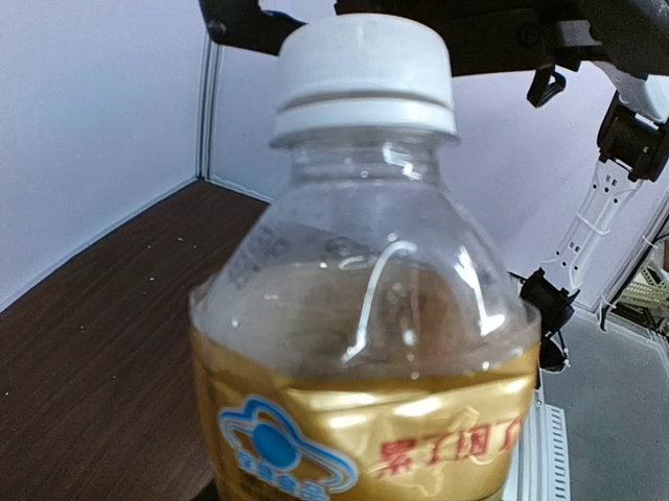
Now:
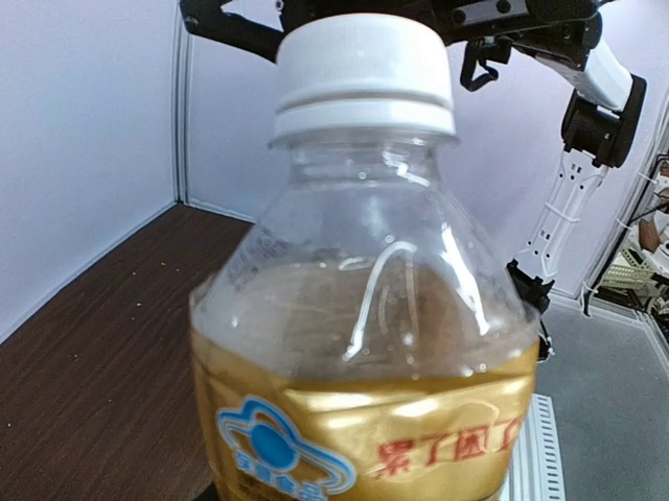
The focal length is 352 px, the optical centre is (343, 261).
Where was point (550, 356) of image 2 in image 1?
[565, 367]
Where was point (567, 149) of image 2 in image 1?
[602, 159]
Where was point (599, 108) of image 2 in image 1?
[638, 116]
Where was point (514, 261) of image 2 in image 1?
[541, 270]
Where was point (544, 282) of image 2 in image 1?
[569, 294]
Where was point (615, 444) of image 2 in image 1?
[622, 462]
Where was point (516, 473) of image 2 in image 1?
[525, 484]
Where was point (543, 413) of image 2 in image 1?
[555, 425]
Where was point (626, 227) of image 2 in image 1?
[651, 244]
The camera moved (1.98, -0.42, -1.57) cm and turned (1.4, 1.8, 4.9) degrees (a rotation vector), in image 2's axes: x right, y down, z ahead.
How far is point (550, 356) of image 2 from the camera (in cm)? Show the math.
Match in image 1: (565, 367)
Lens distortion: too large to triangulate
Depth by eye ≈ 54.2 cm
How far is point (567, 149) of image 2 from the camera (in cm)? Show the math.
Match in image 1: (602, 159)
Lens distortion: too large to triangulate
Depth by eye ≈ 39.0 cm
